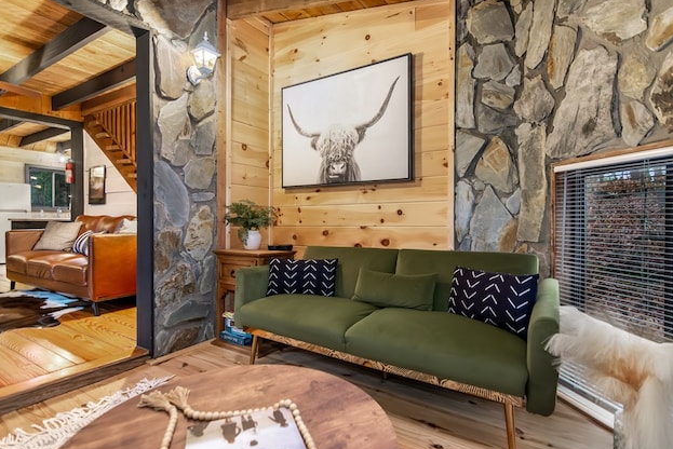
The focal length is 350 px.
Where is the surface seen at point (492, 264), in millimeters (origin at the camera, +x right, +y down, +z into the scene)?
(949, 247, 2124)

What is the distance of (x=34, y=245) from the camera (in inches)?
176

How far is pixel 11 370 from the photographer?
86.3 inches

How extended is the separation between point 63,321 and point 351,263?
2746 mm

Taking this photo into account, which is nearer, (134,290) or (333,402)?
(333,402)

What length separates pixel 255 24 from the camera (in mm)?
3292

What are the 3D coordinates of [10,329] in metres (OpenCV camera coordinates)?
(-2.73, 0.88, 2.92)

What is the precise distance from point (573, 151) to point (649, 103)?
1.36 ft

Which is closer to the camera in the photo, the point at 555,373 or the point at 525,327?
the point at 555,373

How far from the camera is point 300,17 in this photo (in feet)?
10.8

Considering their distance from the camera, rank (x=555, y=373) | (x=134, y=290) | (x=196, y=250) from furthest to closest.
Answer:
(x=134, y=290) → (x=196, y=250) → (x=555, y=373)

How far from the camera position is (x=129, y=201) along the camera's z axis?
5058 mm

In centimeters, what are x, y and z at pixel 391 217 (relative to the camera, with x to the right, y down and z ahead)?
(45, -6, 287)

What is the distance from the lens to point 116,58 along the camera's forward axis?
403 centimetres

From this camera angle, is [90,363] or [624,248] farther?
[90,363]

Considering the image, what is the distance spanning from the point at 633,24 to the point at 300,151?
2369mm

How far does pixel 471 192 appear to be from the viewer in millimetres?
2470

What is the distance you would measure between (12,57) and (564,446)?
6086 millimetres

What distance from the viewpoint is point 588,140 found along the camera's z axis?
6.02ft

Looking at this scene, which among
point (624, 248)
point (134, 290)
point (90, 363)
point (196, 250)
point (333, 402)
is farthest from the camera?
point (134, 290)

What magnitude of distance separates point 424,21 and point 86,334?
3.70 metres

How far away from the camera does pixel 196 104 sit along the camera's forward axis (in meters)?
2.81

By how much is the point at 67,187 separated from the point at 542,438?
375 inches
